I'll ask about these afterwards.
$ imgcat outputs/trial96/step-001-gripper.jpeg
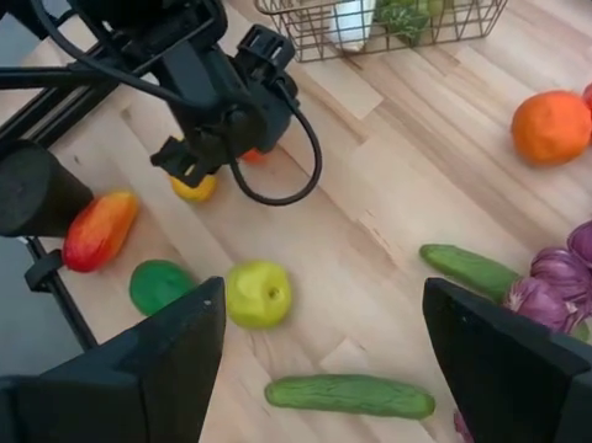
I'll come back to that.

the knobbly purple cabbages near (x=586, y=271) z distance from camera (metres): 0.338
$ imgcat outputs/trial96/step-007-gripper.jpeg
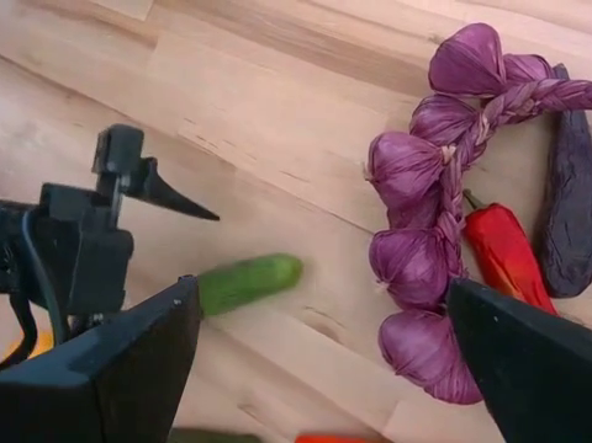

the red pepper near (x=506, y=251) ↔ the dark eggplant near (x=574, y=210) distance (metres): 0.052
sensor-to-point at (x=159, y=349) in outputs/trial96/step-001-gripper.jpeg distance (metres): 0.065
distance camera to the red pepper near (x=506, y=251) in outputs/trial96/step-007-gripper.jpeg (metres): 0.268
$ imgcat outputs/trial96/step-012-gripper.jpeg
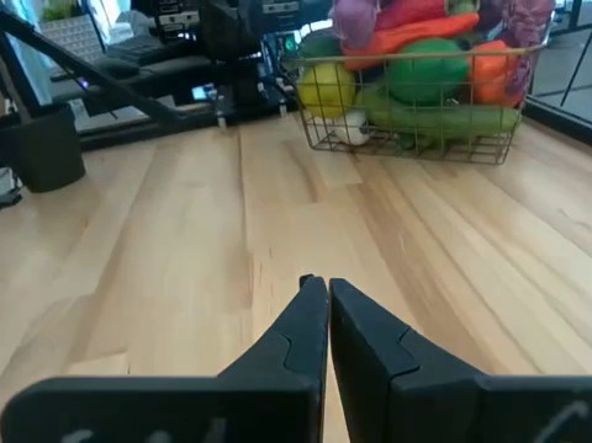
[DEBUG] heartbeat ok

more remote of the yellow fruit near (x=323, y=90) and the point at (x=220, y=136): point at (x=220, y=136)
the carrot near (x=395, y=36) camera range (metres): 0.443
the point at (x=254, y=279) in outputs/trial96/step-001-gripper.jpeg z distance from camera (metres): 0.403
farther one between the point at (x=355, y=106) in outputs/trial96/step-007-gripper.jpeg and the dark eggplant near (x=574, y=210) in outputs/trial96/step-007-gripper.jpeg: point at (x=355, y=106) in outputs/trial96/step-007-gripper.jpeg
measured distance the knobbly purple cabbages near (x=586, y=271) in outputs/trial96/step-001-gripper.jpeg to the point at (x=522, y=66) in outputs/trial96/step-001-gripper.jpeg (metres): 0.264
